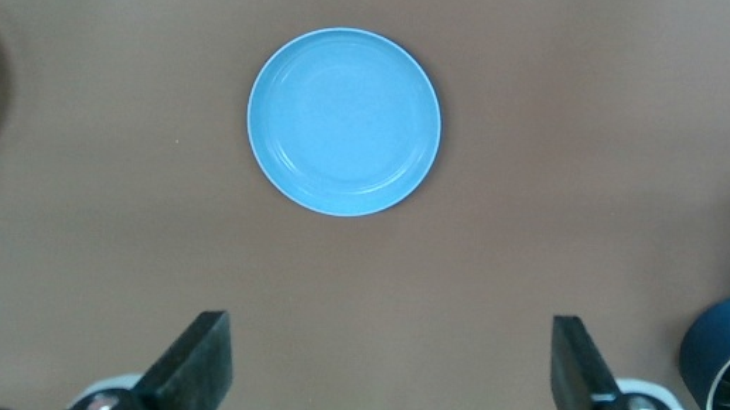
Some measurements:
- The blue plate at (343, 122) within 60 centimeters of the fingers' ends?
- Yes.
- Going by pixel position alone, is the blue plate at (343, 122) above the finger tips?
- Yes.
